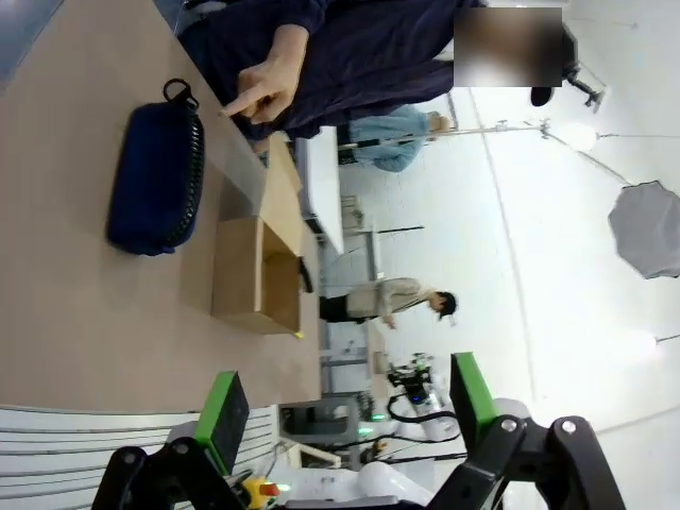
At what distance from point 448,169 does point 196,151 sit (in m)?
4.905

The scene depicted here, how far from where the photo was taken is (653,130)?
3.618 m

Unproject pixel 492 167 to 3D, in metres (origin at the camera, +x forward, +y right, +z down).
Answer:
(4.778, 2.032, -1.249)

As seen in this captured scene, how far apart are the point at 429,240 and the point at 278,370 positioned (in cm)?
406.3

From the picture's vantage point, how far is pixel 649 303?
3670 millimetres

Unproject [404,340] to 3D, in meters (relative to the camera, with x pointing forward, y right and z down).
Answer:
(4.483, 0.761, 0.948)

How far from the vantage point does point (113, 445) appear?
50.0 centimetres

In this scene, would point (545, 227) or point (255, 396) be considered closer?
point (255, 396)

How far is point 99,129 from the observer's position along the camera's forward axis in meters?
0.391

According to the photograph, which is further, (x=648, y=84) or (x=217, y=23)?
(x=648, y=84)

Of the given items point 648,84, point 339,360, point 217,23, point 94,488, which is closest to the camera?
point 94,488

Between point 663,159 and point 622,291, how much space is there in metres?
1.816

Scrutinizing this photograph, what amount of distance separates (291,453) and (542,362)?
360.0cm

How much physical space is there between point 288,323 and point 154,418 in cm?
36.4

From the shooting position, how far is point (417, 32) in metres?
0.743

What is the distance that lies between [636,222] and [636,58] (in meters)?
4.881

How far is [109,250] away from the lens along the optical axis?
1.351ft

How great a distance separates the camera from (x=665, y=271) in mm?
1196

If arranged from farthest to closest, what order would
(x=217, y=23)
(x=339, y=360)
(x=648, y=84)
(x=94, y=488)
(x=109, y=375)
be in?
(x=648, y=84) > (x=339, y=360) > (x=217, y=23) > (x=94, y=488) > (x=109, y=375)

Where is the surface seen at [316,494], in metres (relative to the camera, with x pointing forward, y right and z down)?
(0.939, -0.068, 0.652)

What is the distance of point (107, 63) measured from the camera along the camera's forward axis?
0.394 metres

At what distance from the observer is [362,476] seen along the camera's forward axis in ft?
3.148

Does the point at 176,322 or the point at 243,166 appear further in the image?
the point at 243,166
